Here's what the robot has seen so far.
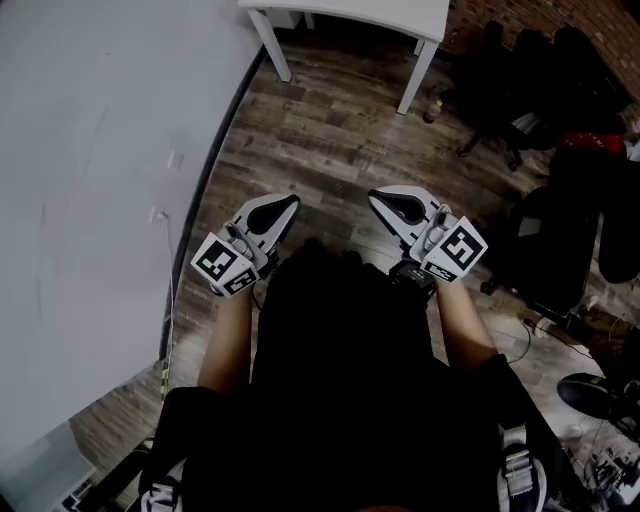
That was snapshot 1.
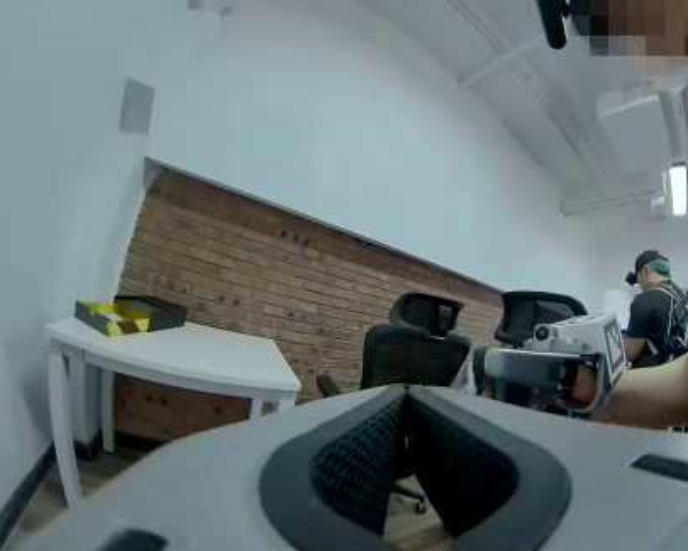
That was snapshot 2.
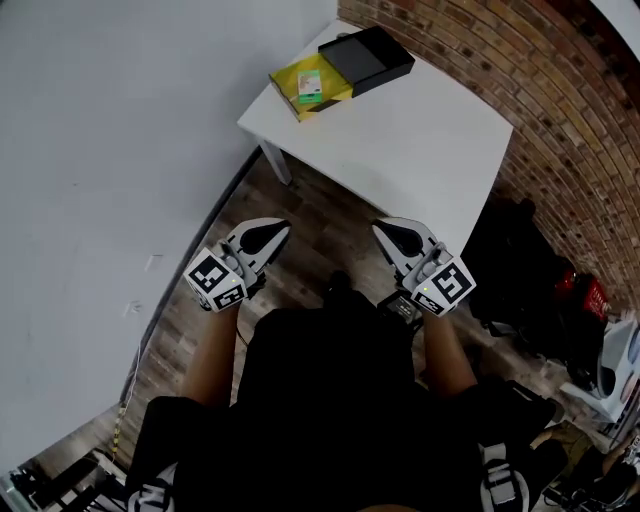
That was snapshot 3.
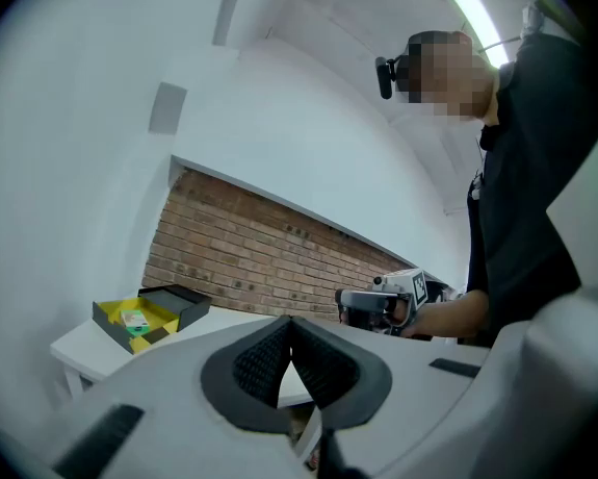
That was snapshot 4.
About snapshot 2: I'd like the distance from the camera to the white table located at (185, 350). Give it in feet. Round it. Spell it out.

three feet

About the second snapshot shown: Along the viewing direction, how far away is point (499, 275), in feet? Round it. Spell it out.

seven feet

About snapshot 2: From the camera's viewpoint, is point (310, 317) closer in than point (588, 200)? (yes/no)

yes

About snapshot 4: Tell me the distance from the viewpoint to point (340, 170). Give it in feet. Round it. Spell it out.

four feet

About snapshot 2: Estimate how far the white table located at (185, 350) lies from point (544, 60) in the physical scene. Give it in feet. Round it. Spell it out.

ten feet

